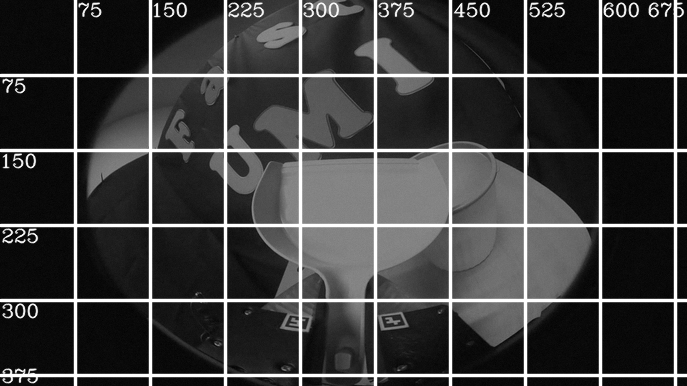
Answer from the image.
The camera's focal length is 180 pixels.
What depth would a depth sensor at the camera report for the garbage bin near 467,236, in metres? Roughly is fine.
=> 0.21
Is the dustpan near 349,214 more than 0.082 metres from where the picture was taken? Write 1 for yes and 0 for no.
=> 1
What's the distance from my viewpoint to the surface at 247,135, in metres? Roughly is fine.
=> 0.63
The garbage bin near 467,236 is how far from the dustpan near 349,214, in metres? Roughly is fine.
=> 0.20
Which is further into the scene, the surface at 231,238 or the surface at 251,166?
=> surface at 231,238
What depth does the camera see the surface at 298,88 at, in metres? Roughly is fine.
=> 0.50
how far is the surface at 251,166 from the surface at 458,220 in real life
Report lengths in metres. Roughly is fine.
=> 0.80
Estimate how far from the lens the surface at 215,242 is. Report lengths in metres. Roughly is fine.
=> 0.88
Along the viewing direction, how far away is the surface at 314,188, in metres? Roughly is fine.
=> 0.18
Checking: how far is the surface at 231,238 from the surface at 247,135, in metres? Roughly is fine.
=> 0.74
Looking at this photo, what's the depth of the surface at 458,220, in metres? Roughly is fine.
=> 0.20
